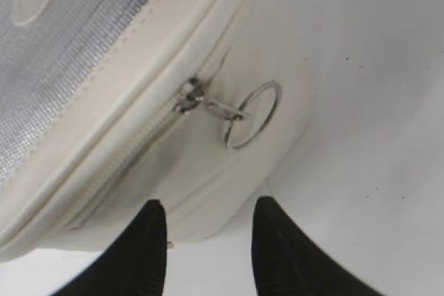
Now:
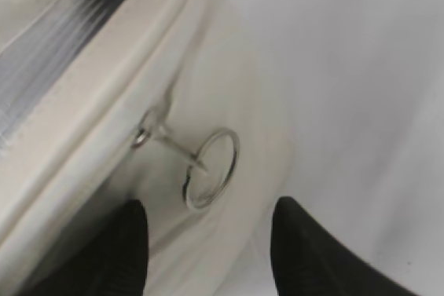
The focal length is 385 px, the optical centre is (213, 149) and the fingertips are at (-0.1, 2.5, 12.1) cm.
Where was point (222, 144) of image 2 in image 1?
[266, 95]
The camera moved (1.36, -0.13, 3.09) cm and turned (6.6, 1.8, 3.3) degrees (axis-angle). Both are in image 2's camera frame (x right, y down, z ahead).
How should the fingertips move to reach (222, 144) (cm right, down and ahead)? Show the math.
In image 1: (266, 95)
Lens distortion: small
Corrected for the turn = (266, 95) rotated by (-6.6, -1.8, -3.3) degrees = (251, 137)
Shift in x = 251 − 222 = 29 px
Pixels from centre = 251 − 213 = 38 px
Depth = (focal length × move right − pixels from centre × move ahead) / shift = (385 × 1.36 − 38 × 3.09) / 29 = (523.6 − 117.42) / 29 = 406.18 / 29 = 14.0 cm
Right of the camera = (x − centre x) × depth / focal length = (222 − 213) × 14.0 / 385 = 0.3 cm
Down from the camera = (y − centre y) × depth / focal length = (144 − 149) × 14.0 / 385 = -0.2 cm
From the fingertips = (right, down, depth) − fingertips = (0.3, -0.2, 14.0) − (-0.1, 2.5, 12.1) = (0.4, -2.7, 1.9) cm
Between the fingers? no
